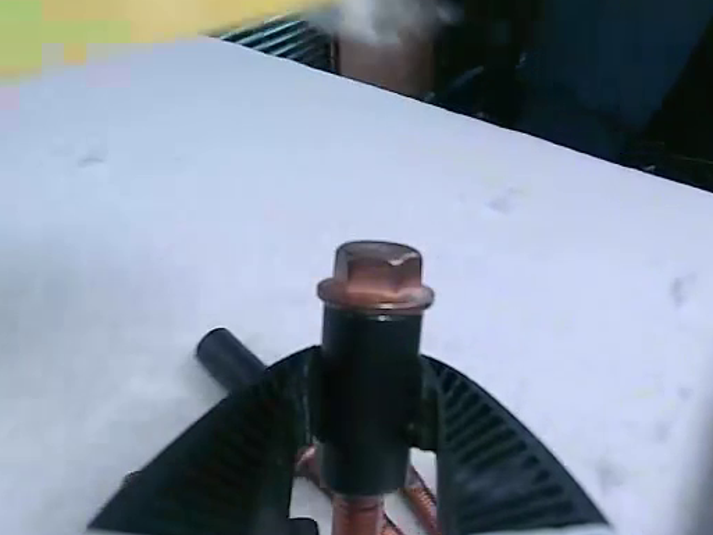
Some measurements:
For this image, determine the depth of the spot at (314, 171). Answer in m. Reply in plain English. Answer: From the lens, the spot at (314, 171) is about 0.379 metres away.
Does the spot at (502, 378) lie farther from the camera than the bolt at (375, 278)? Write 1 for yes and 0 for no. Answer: 1
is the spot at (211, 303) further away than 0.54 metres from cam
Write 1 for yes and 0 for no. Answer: 0
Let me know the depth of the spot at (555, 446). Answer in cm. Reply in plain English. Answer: From the lens, the spot at (555, 446) is about 23.2 centimetres away.
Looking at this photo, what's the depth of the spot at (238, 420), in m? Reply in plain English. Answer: The range from the camera to the spot at (238, 420) is 0.106 metres.
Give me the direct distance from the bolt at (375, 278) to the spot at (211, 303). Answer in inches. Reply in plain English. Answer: The bolt at (375, 278) and the spot at (211, 303) are 7.4 inches apart.
